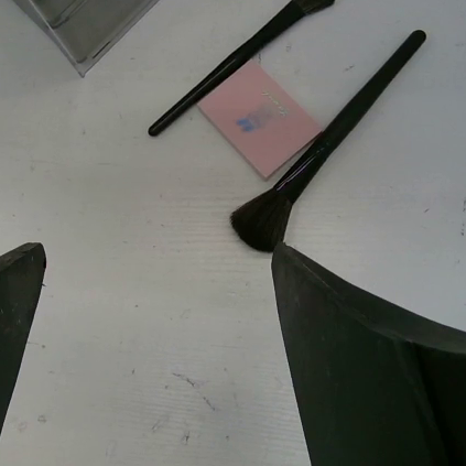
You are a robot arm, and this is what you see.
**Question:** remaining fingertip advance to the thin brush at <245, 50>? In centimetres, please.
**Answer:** 20.7 cm

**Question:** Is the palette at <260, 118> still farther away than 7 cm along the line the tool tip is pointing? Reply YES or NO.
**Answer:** YES

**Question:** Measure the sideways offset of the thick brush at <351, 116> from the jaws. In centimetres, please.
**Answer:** right by 12.5 cm

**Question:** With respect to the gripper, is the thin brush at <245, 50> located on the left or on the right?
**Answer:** right

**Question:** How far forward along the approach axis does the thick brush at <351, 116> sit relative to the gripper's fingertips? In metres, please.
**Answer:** 0.152 m

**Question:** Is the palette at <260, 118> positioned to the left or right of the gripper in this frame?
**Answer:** right

